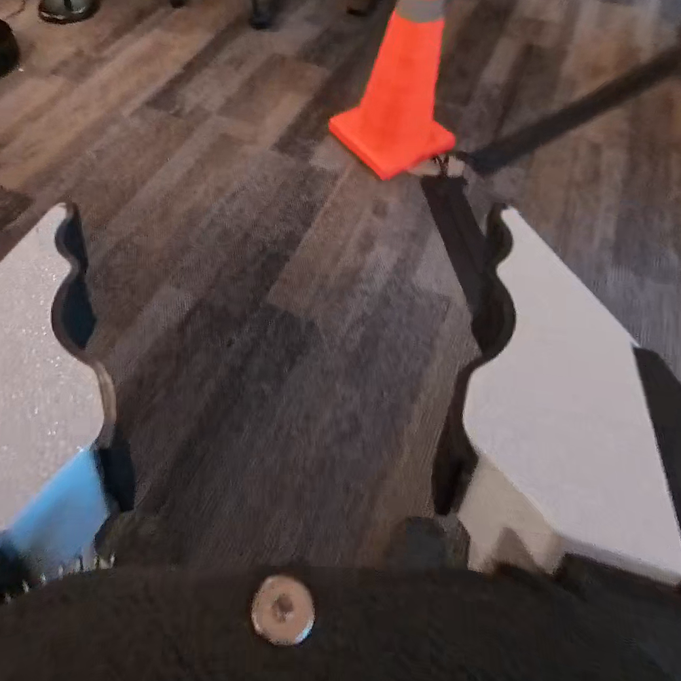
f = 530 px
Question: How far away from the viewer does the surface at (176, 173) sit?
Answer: approximately 148.8 cm

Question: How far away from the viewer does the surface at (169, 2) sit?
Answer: approximately 195.4 cm

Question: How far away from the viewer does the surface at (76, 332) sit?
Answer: approximately 8.9 cm

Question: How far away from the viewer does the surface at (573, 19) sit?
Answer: approximately 208.1 cm

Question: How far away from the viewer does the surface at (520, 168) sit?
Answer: approximately 161.7 cm

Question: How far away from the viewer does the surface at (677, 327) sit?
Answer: approximately 138.2 cm

